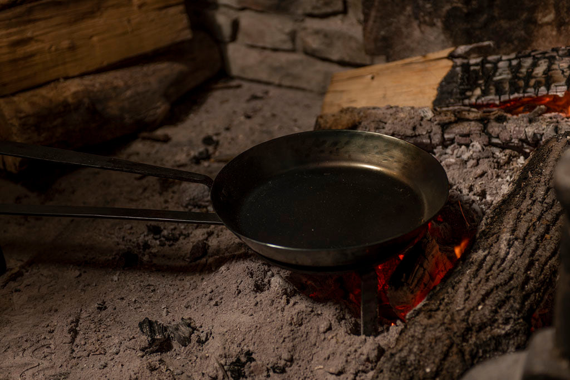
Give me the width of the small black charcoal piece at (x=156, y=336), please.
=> roughly 1.6 in
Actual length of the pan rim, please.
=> roughly 9.7 in
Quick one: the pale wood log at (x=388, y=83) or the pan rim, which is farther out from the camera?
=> the pale wood log
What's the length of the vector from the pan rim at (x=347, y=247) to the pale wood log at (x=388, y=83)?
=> roughly 20.1 in
